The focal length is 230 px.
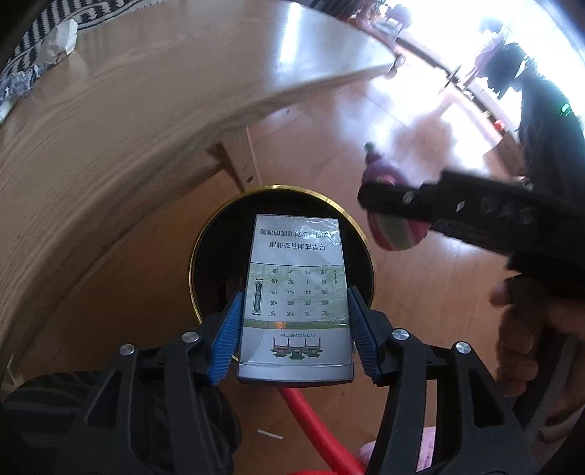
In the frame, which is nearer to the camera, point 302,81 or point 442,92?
point 302,81

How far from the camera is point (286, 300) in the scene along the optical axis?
111 mm

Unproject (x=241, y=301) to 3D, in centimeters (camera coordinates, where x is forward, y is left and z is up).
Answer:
(10.8, 2.6, -3.2)

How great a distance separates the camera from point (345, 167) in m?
0.741

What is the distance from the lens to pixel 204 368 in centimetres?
6.1

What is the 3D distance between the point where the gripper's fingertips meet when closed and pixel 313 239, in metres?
0.036

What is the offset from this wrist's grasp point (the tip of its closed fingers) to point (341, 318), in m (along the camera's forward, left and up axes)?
(-0.024, -0.025, -0.006)

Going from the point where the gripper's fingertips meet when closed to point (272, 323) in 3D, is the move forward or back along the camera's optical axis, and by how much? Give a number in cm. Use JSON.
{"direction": "back", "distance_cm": 2.7}

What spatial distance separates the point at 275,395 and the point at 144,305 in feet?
1.262

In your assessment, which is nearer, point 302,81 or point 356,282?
point 302,81

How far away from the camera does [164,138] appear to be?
0.250 ft

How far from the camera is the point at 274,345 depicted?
0.317 ft

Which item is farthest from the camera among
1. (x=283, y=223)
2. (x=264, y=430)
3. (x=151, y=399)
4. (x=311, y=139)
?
(x=311, y=139)

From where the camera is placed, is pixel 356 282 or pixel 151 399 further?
pixel 356 282

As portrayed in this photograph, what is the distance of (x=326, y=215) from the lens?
1.015 ft

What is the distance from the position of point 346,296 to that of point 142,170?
11.5 cm

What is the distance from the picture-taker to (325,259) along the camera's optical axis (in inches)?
5.03

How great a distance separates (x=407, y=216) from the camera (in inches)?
4.11

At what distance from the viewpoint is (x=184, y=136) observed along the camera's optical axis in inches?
3.19

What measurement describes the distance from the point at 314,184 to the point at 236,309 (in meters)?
0.631

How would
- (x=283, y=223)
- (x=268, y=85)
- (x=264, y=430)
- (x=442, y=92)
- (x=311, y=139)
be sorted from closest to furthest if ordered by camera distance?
(x=268, y=85) < (x=283, y=223) < (x=264, y=430) < (x=311, y=139) < (x=442, y=92)

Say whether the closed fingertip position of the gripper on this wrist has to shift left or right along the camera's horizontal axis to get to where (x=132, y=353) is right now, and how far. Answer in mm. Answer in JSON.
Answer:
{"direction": "left", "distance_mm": 57}

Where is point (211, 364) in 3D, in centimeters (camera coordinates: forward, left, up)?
(6.5, 2.8, -4.3)

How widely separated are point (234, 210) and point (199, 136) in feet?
0.677

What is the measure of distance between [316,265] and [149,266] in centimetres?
52.0

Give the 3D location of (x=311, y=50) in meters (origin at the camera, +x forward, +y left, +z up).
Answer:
(0.130, -0.014, 0.146)

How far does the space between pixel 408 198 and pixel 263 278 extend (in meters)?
0.086
